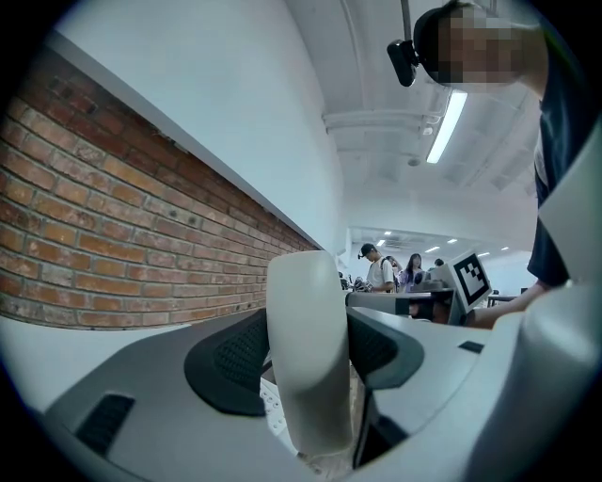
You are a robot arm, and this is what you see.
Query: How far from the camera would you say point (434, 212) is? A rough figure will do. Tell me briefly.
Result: Approximately 2.2 metres.
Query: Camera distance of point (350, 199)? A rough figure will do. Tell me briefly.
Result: Around 3.0 metres.
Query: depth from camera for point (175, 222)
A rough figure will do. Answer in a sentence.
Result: It's about 0.4 metres away.
